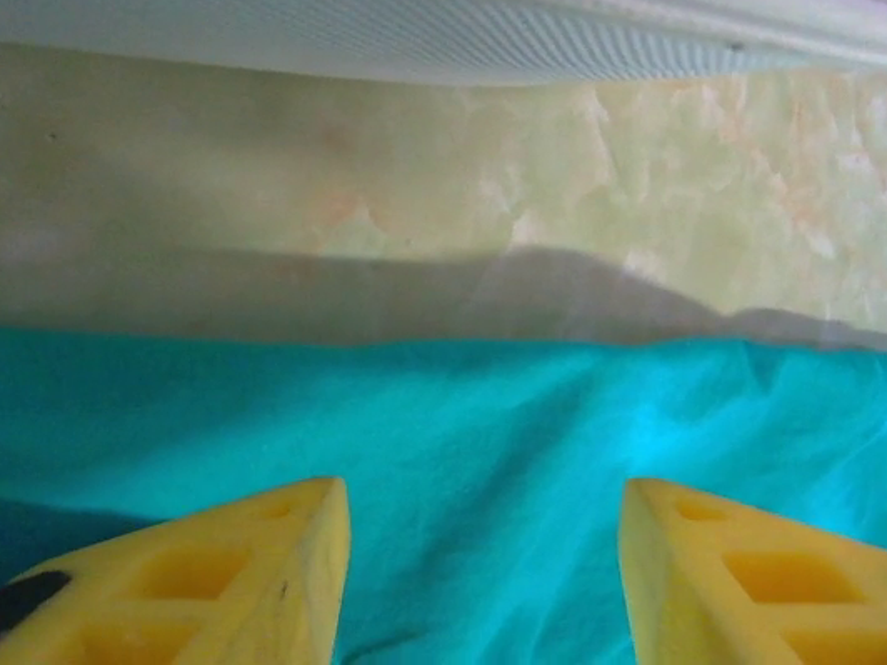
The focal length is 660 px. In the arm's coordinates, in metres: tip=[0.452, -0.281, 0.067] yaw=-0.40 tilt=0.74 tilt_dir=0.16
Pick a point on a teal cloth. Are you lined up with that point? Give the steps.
Teal cloth: at (484, 455)
Where the gripper would land if lowered straight down: (378, 406)
Error right in the image ≈ 0.024 m
Error up in the image ≈ -0.016 m
Image right, in the arm's axes = (cos(yaw), sin(yaw)) = (cos(-0.40), sin(-0.40)) = (0.921, -0.389)
Image up, in the arm's axes = (-sin(yaw), cos(yaw)) = (0.389, 0.921)
Move = error right × image right + error up × image up = 0.024 × (0.921, -0.389) + (-0.016) × (0.389, 0.921) = (0.016, -0.024) m
Target = tip + move = (0.452, -0.281) + (0.016, -0.024) = (0.468, -0.305) m
Length of the move = √(0.016² + (-0.024)²) = 0.029 m
Lined up (within 0.02 m)? 0.029 ≥ 0.02, so no
